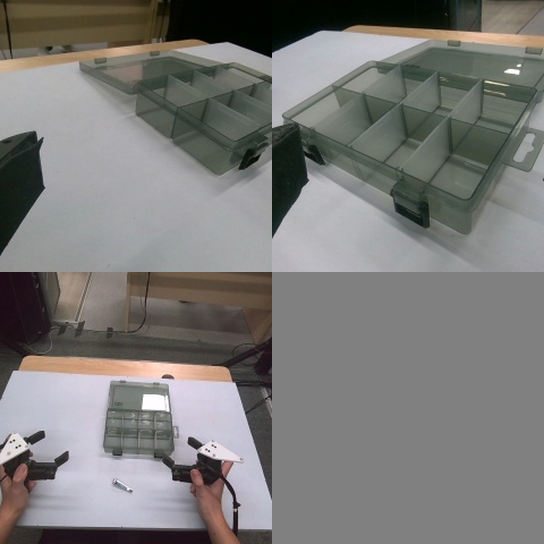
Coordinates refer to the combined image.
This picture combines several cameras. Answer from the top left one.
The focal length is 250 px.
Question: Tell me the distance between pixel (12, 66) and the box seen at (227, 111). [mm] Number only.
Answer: 361

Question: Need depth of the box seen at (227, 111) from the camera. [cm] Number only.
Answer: 24.8

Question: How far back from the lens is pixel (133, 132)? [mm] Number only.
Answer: 269

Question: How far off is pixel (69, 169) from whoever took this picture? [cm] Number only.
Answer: 21.3

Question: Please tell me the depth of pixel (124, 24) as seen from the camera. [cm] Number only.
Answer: 173.4

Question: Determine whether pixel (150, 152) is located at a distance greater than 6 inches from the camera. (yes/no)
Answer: Yes

